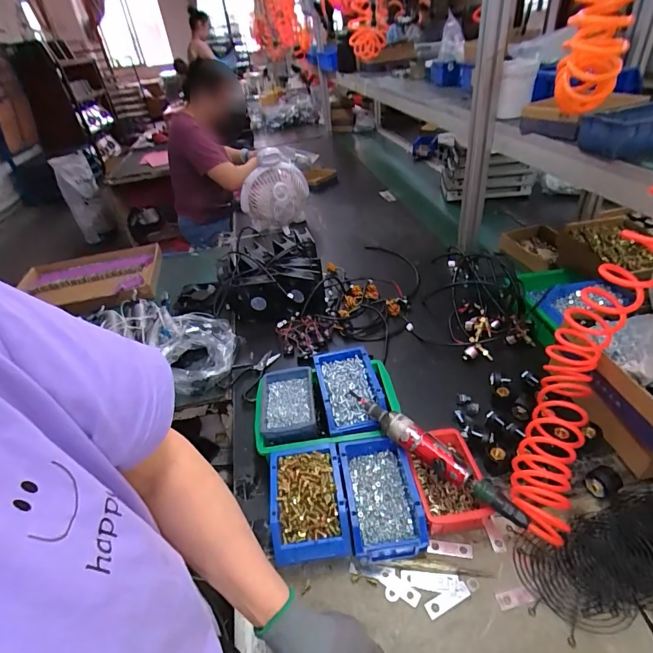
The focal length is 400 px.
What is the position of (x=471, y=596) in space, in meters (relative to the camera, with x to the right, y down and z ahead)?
(0.189, 0.350, 0.512)

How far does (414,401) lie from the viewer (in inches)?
31.43

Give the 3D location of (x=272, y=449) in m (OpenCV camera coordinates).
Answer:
(-0.087, 0.197, 0.634)

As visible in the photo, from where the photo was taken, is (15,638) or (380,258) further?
(380,258)

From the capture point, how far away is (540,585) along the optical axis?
0.507m

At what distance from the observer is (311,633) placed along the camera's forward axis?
37.9 centimetres

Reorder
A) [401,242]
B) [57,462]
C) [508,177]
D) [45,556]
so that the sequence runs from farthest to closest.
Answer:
[508,177], [401,242], [57,462], [45,556]

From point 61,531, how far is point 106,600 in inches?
1.79

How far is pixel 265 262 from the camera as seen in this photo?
105.9cm

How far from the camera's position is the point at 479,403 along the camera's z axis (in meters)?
0.746

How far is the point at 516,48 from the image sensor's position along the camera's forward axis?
0.994m

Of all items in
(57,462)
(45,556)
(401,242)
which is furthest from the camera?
(401,242)

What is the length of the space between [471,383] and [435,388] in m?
0.069

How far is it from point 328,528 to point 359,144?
2175 mm

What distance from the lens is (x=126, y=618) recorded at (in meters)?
0.224

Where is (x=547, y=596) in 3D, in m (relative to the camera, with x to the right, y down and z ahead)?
(0.280, 0.341, 0.499)

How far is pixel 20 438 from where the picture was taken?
209 millimetres

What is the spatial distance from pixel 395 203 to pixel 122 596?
61.84 inches

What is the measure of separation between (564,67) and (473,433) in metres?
0.550

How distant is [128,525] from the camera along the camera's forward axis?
25.4 cm

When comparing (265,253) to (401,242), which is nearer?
(265,253)

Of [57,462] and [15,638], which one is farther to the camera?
[57,462]

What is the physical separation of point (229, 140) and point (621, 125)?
7.097 feet
